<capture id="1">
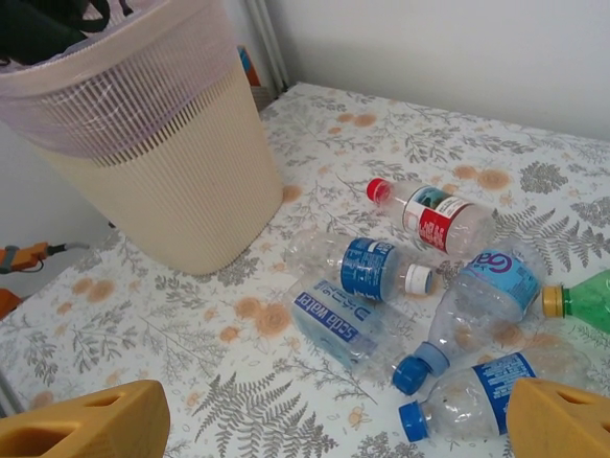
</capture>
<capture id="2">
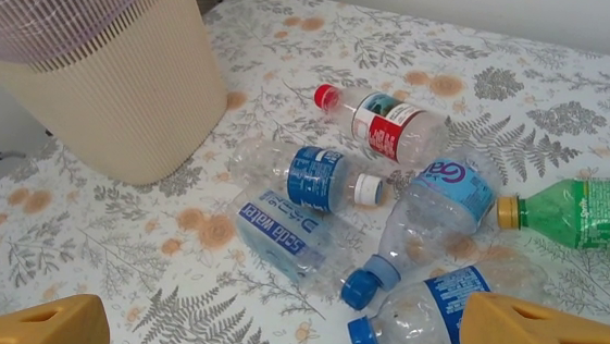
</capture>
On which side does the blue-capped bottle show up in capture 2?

right

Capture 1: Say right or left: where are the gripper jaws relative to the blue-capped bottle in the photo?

left

